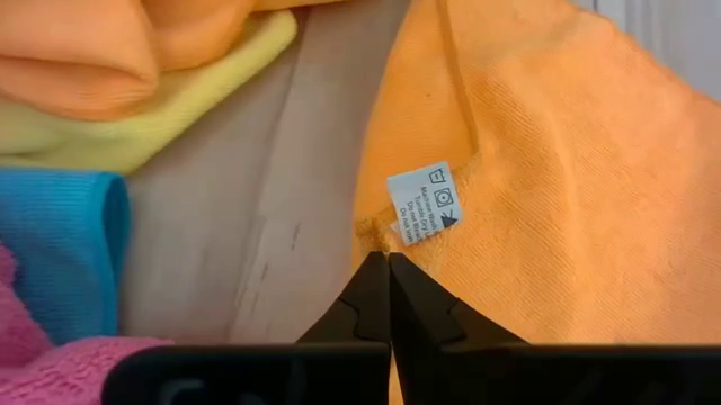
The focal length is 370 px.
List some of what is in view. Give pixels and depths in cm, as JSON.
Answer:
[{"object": "white label", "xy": [425, 203], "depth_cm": 12.4}]

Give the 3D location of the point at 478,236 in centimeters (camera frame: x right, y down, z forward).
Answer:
(5.7, 1.5, 17.5)

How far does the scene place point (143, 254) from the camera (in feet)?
0.542

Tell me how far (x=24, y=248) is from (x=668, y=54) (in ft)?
1.221

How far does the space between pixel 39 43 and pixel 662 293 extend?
0.305 m

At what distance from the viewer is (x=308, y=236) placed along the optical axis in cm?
17.7

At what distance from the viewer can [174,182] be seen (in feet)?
0.577

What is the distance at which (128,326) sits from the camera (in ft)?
0.513

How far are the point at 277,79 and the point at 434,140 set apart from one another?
9.0cm

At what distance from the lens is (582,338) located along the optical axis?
0.174m

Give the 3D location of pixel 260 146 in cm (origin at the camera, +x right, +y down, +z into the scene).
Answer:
(-5.0, -3.0, 18.7)

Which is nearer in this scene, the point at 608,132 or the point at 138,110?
the point at 138,110

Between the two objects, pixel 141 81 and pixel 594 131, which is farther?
pixel 594 131

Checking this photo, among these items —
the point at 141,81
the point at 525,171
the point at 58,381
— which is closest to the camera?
the point at 58,381

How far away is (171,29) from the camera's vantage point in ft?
0.547

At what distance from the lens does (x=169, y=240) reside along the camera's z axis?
169mm

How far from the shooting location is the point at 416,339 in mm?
73

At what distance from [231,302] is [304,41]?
0.146m
